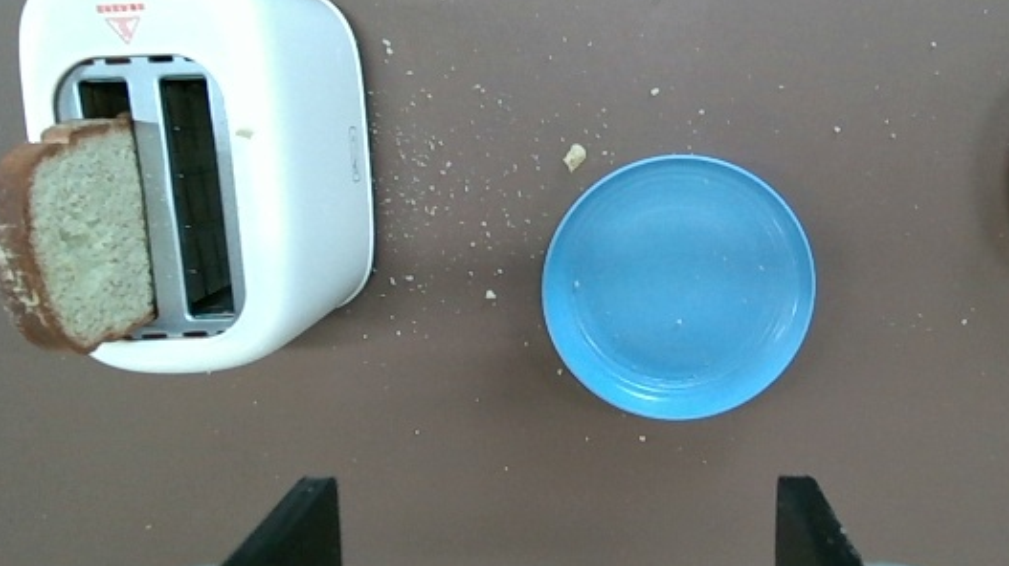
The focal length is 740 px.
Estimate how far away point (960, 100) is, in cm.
54.3
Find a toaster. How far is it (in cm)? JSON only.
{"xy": [232, 69], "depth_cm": 37.4}
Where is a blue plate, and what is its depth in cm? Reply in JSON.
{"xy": [680, 262], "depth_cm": 55.2}
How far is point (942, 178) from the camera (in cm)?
55.2
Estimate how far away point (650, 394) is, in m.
0.56
